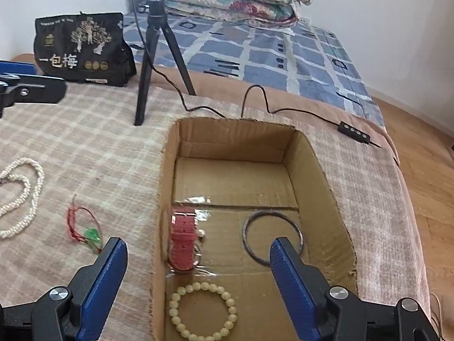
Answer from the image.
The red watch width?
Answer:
2.2 cm.
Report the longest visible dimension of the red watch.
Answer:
5.4 cm.
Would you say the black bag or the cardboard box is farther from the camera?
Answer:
The black bag.
